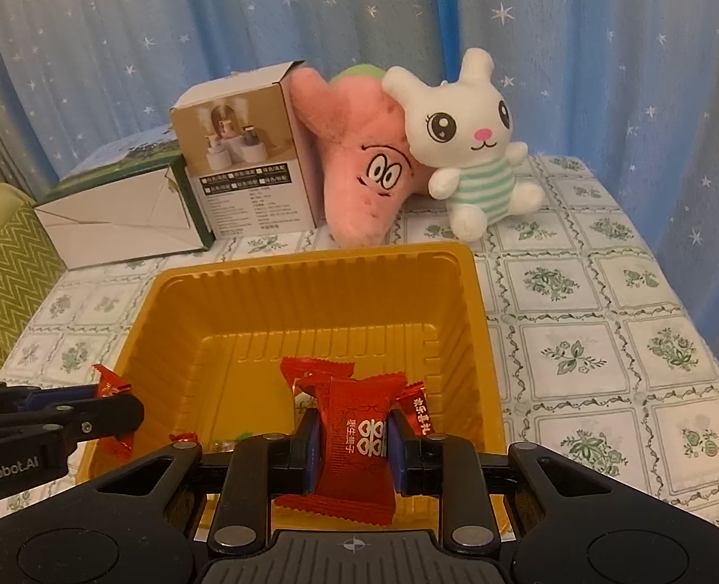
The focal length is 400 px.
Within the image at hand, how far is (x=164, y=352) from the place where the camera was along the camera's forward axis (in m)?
0.316

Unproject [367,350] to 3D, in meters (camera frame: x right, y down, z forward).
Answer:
(0.007, 0.048, 0.328)

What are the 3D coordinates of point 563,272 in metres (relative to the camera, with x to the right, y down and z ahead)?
(0.200, -0.022, 0.363)

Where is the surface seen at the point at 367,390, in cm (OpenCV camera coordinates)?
(0.3, 3.5, 14.2)

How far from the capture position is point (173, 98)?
2.331 feet

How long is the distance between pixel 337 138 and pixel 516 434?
336mm

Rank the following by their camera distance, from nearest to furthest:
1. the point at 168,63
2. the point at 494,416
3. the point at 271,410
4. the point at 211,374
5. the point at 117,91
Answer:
the point at 494,416, the point at 271,410, the point at 211,374, the point at 168,63, the point at 117,91

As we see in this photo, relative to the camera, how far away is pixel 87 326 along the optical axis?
413 millimetres

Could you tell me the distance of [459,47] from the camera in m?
0.483

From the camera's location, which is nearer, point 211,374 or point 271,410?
point 271,410

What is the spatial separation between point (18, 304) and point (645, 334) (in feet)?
4.440

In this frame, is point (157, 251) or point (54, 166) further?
point (54, 166)

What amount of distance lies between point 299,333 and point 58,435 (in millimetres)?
249

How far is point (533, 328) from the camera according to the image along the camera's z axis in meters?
0.321

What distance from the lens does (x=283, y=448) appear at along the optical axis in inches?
3.63

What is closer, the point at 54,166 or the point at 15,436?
the point at 15,436

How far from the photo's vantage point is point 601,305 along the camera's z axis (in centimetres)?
32.4

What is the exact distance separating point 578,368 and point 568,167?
1.180 feet

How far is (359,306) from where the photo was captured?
333 mm

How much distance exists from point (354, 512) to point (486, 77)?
0.410 meters

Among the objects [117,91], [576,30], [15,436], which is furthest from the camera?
[117,91]

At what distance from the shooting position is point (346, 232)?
1.276 feet

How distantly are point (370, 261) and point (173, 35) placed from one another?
0.672 m
